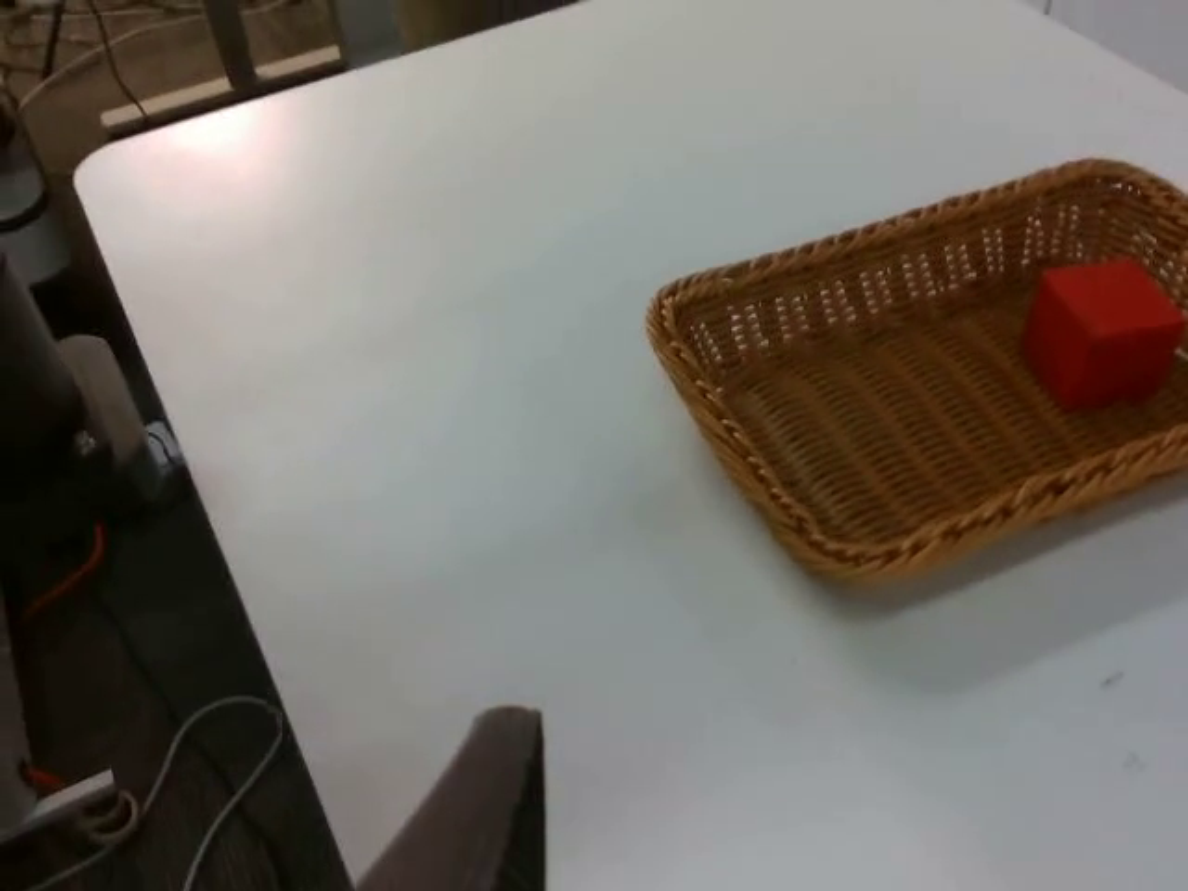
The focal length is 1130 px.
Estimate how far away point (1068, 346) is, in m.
0.552
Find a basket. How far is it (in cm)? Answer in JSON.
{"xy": [873, 418], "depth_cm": 57.3}
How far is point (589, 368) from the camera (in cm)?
62.7
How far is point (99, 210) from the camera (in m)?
0.745
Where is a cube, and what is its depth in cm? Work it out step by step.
Location: (1105, 333)
Opposite edges: (1096, 264), (1112, 401)
Size in the image = √((1112 − 1096)² + (401 − 264)²) = 138 px
Physical size ≈ 6.7 cm
Distance = focal length × physical size / size in the image = 1130 × 6.7 / 138 = 54.9 cm
